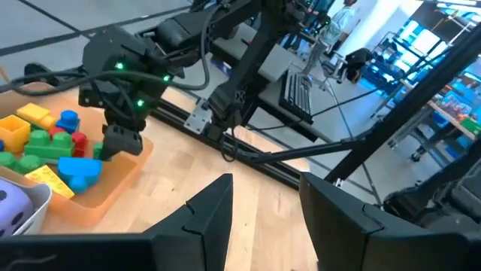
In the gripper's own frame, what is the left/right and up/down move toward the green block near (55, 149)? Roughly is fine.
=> It's 32 cm left and 10 cm down in the gripper's frame.
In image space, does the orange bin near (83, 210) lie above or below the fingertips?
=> In the picture, the orange bin near (83, 210) is below the fingertips.
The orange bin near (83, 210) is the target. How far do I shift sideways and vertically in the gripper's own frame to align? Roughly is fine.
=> The in-plane displacement from the gripper axis to the orange bin near (83, 210) amounts to 23 cm left and 15 cm down.
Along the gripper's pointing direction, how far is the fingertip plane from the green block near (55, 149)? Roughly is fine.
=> 27 cm.
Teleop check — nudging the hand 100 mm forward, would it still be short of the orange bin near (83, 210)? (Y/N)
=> Y
